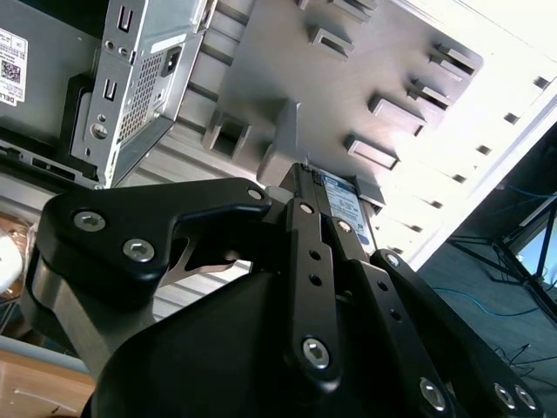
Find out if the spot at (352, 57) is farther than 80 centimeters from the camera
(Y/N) N
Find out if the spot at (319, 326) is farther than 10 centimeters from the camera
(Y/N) N
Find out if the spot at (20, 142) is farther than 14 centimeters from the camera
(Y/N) Y
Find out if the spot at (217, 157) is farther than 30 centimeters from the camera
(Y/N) Y
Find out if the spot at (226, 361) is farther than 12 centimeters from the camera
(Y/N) N
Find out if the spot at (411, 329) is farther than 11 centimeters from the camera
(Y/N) N
